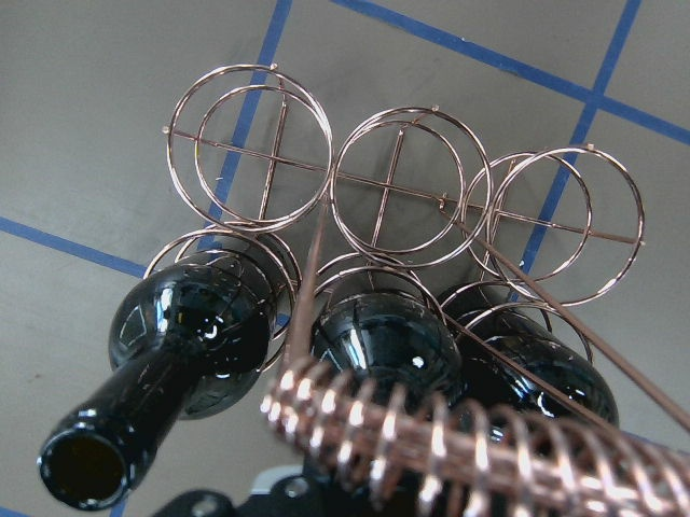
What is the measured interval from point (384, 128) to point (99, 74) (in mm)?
209

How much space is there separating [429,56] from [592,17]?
0.121 meters

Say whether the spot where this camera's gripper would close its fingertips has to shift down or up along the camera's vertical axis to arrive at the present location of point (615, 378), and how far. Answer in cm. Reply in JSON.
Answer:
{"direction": "down", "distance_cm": 4.0}

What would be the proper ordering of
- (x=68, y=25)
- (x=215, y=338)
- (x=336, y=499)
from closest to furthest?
(x=336, y=499) < (x=215, y=338) < (x=68, y=25)

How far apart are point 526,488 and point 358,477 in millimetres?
35

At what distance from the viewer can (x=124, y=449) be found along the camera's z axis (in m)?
0.133

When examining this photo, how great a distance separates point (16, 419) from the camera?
399mm

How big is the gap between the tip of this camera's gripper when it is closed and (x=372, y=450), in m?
0.059

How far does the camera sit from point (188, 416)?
0.220m

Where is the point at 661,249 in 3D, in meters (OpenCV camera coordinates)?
(0.241, -0.005, 0.386)

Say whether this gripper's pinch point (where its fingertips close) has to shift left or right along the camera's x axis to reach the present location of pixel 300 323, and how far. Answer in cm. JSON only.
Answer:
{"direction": "left", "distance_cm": 3.0}

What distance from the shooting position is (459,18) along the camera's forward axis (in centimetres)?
35.6

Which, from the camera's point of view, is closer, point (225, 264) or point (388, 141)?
point (225, 264)

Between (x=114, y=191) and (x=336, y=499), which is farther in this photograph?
(x=114, y=191)

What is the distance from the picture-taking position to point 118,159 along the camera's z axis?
367mm

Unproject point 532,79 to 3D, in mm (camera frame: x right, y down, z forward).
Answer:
(132, -129, 364)

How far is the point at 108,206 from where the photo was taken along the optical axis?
372 mm

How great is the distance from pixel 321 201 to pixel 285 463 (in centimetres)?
21.7

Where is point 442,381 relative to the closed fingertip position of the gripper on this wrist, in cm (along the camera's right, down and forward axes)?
(2.5, -1.1, 3.4)

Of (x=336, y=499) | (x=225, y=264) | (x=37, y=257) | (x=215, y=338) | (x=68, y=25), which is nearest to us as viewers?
(x=336, y=499)

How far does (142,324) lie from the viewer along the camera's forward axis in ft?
0.684

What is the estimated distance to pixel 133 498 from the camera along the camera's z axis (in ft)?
1.350

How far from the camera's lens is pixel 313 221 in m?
0.374

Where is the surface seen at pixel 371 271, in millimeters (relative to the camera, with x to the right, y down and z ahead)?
(14, 12, 356)

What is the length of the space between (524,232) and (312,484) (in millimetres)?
311

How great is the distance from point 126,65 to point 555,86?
0.311 meters
